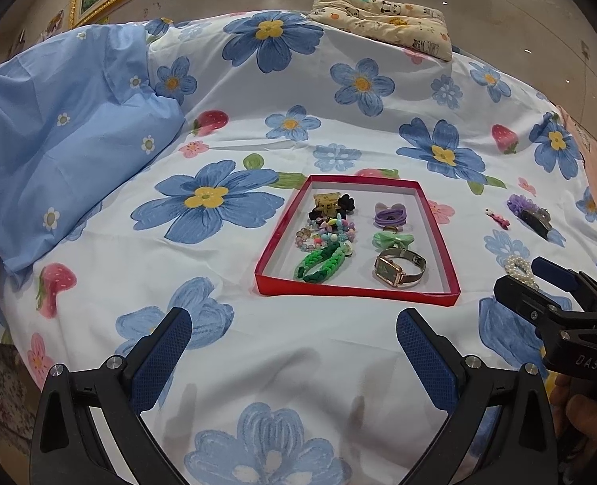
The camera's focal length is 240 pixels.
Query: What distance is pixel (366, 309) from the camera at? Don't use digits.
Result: nineteen centimetres
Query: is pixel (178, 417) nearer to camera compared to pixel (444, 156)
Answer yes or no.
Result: yes
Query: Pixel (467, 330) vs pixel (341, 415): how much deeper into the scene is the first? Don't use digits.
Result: four centimetres
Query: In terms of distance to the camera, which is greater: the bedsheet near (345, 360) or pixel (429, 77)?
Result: pixel (429, 77)
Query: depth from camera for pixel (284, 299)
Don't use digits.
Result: twenty-one centimetres
